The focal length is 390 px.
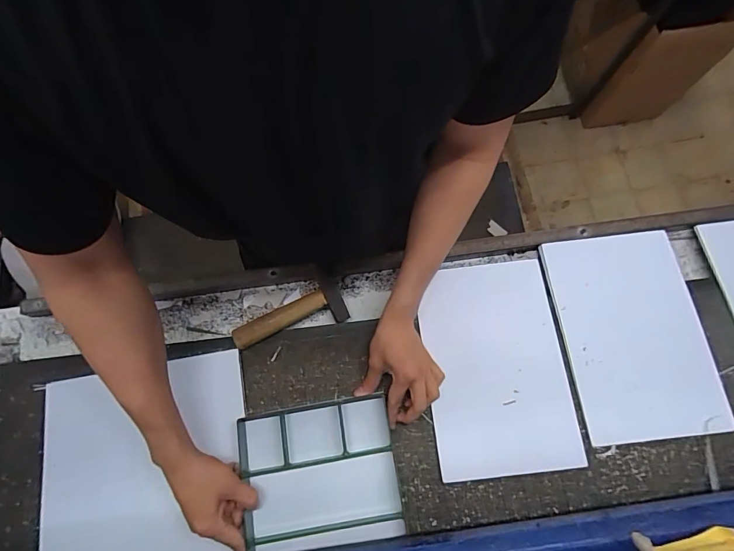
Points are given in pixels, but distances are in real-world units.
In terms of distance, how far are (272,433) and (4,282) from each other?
63.78 inches

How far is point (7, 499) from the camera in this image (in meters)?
0.54

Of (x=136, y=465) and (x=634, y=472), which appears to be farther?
(x=136, y=465)

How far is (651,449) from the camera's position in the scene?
543 millimetres

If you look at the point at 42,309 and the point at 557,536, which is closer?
the point at 557,536

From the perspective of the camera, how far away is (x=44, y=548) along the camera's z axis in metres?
0.52

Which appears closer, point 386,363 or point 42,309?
point 386,363

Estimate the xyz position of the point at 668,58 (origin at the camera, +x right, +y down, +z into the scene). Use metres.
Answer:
(1.126, -0.810, 1.458)

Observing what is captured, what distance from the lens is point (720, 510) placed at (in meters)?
0.41

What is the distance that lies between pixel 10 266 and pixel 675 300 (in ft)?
6.61

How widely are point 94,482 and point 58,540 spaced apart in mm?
74

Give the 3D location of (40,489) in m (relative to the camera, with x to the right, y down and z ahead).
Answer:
(-0.449, 0.295, 0.538)

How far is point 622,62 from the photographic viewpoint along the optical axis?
134.4cm

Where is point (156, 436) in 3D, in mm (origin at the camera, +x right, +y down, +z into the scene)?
(-241, 184, 447)

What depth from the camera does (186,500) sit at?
464 mm

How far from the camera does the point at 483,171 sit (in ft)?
1.47

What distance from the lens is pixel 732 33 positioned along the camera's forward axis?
52.44 inches

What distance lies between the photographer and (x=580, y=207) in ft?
5.47

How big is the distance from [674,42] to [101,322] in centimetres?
193.7

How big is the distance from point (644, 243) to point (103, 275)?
2.416 ft

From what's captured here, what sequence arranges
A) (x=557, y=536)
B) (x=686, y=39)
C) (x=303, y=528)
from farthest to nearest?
(x=686, y=39) → (x=303, y=528) → (x=557, y=536)

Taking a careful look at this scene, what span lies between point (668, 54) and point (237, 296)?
1775 mm

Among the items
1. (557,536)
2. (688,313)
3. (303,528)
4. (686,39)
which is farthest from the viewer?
(686,39)
